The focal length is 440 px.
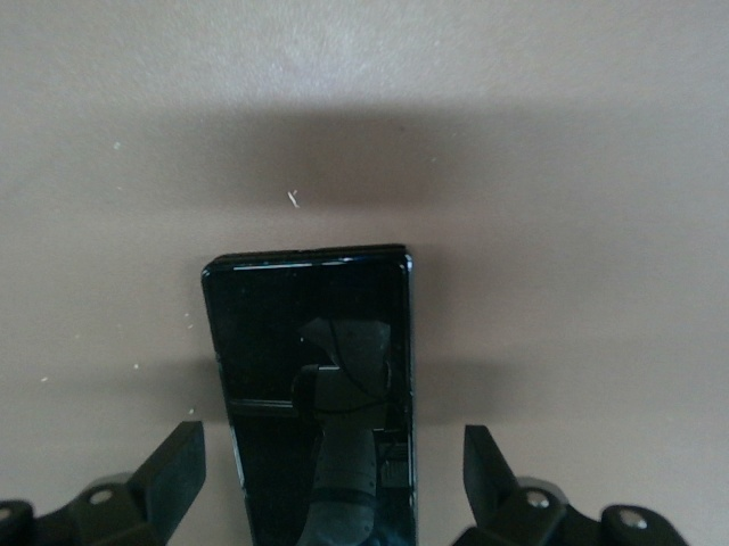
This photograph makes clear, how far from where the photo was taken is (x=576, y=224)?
151mm

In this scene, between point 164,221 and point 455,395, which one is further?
point 455,395

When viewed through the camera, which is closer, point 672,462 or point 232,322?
point 232,322

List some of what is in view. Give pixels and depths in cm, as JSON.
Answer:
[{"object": "phone", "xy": [313, 386], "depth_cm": 15.7}]

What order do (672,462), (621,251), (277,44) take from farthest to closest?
1. (672,462)
2. (621,251)
3. (277,44)

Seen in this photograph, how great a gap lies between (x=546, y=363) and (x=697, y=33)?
11.8cm

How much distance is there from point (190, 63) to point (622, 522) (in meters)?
0.164

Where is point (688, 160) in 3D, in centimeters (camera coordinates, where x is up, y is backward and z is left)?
(3.8, -14.4, -10.6)

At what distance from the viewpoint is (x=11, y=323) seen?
6.33 inches

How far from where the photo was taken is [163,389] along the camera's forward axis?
0.172 meters

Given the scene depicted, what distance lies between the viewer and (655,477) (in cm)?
19.0

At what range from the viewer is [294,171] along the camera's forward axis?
0.144 m

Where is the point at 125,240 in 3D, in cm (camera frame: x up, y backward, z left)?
(1.2, -15.1, 8.3)

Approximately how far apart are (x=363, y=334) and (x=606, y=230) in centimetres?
9.2

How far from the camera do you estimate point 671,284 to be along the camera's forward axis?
0.160 metres

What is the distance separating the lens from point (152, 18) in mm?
128

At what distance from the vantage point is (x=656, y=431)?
0.182 m
